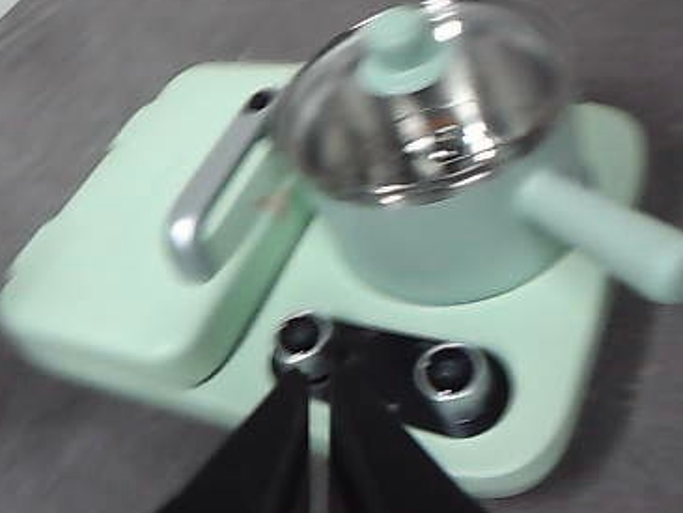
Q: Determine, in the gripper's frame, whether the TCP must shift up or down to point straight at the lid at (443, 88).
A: Move the gripper down.
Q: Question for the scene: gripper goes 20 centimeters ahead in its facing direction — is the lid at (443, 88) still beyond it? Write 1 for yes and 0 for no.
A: 1
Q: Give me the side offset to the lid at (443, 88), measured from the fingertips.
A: 6.5 centimeters to the right, more or less.
